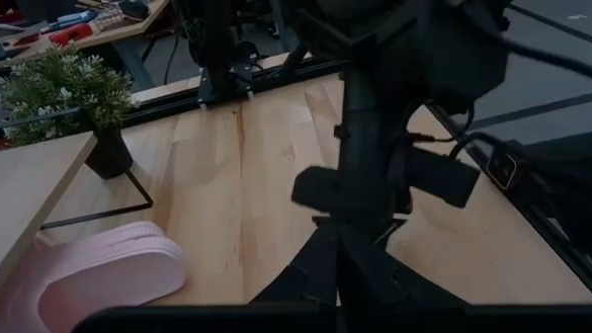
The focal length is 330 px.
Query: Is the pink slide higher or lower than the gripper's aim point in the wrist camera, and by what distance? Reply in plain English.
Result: Go 14.6 centimeters down.
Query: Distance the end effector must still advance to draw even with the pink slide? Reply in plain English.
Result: Estimated 19.8 centimeters.
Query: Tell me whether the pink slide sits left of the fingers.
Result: Yes.
